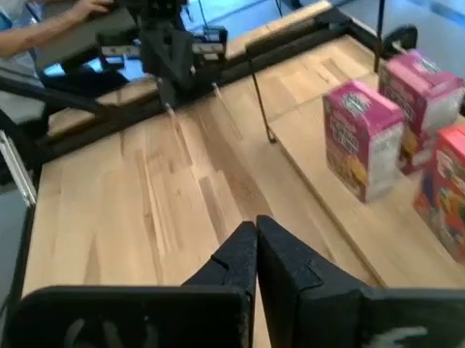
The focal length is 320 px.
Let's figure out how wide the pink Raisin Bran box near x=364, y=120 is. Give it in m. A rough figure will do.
About 0.09 m across.
